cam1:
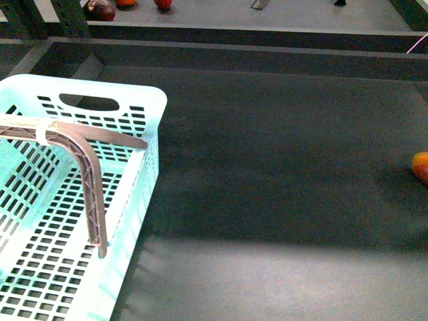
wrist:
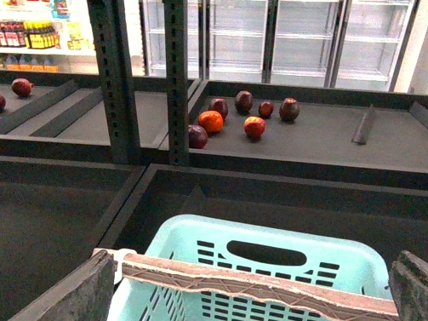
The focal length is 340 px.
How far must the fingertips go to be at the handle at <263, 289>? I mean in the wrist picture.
around 16.9 centimeters
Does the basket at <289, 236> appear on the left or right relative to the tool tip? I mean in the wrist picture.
right
